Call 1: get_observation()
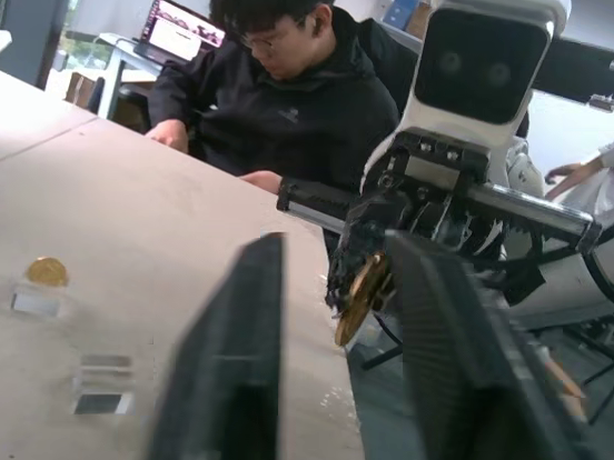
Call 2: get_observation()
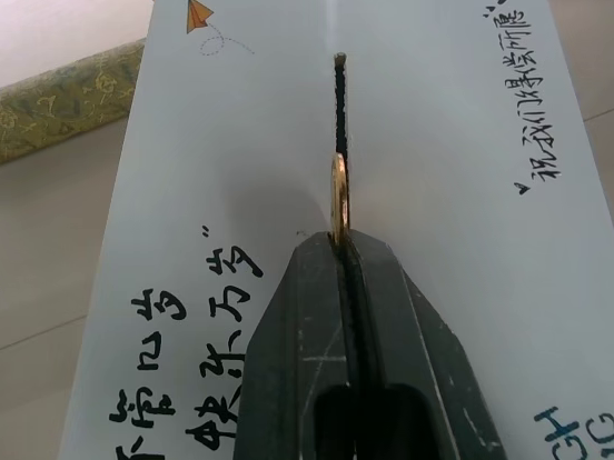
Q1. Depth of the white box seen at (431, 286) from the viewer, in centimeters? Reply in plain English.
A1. 10.0 cm, roughly.

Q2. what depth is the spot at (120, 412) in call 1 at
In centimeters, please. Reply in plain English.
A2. Close to 23.8 cm.

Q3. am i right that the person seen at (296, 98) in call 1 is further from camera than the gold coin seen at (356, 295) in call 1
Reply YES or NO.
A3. YES.

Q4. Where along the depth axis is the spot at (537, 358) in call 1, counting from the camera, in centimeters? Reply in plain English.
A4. About 6.5 cm.

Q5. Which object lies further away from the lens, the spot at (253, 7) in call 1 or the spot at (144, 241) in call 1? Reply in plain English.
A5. That would be the spot at (253, 7) in call 1.

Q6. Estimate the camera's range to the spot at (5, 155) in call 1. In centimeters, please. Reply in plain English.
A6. It's roughly 43.5 cm from the lens.

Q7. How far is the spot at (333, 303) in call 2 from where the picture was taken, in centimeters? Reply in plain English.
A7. 7.0 cm, roughly.

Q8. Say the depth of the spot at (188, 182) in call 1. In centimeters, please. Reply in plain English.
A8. 59.2 cm.

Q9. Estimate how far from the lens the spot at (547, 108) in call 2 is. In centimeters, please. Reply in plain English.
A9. I'd say 11.5 cm.

